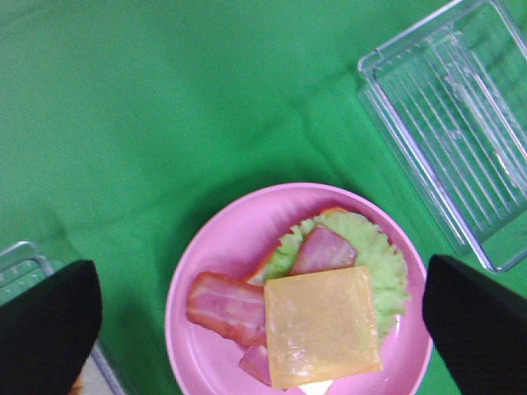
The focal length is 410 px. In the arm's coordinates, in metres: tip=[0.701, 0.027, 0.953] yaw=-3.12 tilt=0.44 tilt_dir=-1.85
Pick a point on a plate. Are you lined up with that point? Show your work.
Plate: at (235, 240)
Going straight down, the gripper lands at: (221, 232)
Offset right in the picture ≈ 0.012 m
Offset up in the picture ≈ -0.007 m
Picture right, in the arm's axes = (cos(yaw), sin(yaw)) = (cos(-3.12), sin(-3.12)) = (-1.000, -0.022)
Picture up, in the arm's axes = (-sin(yaw), cos(yaw)) = (0.022, -1.000)
Move = offset right × picture right + offset up × picture up = 0.012 × (-1.000, -0.022) + (-0.007) × (0.022, -1.000) = (-0.012, 0.007) m
Target = tip + move = (0.701, 0.027) + (-0.012, 0.007) = (0.689, 0.034) m
Length of the move = √((-0.012)² + 0.007²) = 0.014 m
Lined up (within 0.02 m)? 0.014 < 0.02, so yes
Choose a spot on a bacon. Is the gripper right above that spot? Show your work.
Bacon: at (226, 304)
Going straight down, the gripper lands at: (221, 232)
Offset right in the picture ≈ 0.004 m
Offset up in the picture ≈ -0.054 m
Picture right, in the arm's axes = (cos(yaw), sin(yaw)) = (cos(-3.12), sin(-3.12)) = (-1.000, -0.022)
Picture up, in the arm's axes = (-sin(yaw), cos(yaw)) = (0.022, -1.000)
Move = offset right × picture right + offset up × picture up = 0.004 × (-1.000, -0.022) + (-0.054) × (0.022, -1.000) = (-0.005, 0.054) m
Target = tip + move = (0.701, 0.027) + (-0.005, 0.054) = (0.696, 0.081) m
Length of the move = √((-0.005)² + 0.054²) = 0.054 m
Lined up (within 0.02 m)? 0.054 ≥ 0.02, so no
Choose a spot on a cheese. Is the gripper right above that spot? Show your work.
Cheese: at (321, 325)
Going straight down, the gripper lands at: (221, 232)
Offset right in the picture ≈ 0.078 m
Offset up in the picture ≈ -0.070 m
Picture right, in the arm's axes = (cos(yaw), sin(yaw)) = (cos(-3.12), sin(-3.12)) = (-1.000, -0.022)
Picture up, in the arm's axes = (-sin(yaw), cos(yaw)) = (0.022, -1.000)
Move = offset right × picture right + offset up × picture up = 0.078 × (-1.000, -0.022) + (-0.070) × (0.022, -1.000) = (-0.080, 0.068) m
Target = tip + move = (0.701, 0.027) + (-0.080, 0.068) = (0.621, 0.095) m
Length of the move = √((-0.080)² + 0.068²) = 0.105 m
Lined up (within 0.02 m)? 0.105 ≥ 0.02, so no
